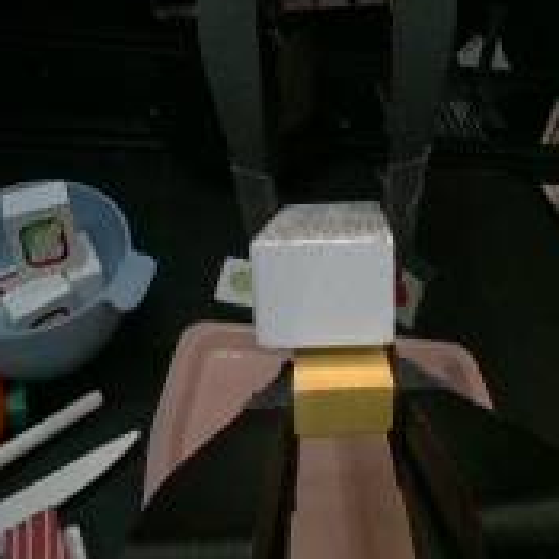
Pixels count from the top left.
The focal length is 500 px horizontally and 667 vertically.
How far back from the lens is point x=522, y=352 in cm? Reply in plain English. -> Roughly 39.6 cm from the viewpoint.
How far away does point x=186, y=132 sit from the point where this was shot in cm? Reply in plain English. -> It's roughly 53.8 cm from the lens.
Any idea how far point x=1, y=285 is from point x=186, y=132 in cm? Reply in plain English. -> Around 23.3 cm, point to point.
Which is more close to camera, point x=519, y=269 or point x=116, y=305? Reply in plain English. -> Point x=116, y=305 is the nearer one.
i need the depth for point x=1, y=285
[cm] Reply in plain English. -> Somewhere near 36.0 cm.
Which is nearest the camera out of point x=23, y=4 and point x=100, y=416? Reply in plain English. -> Point x=100, y=416 is nearer the lens.
